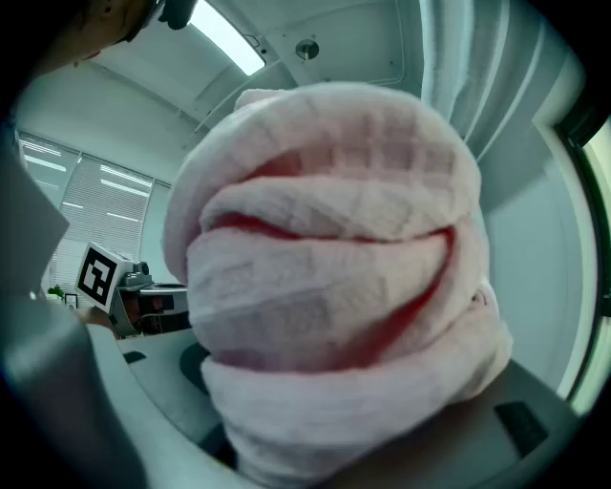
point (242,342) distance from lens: 6.1 centimetres
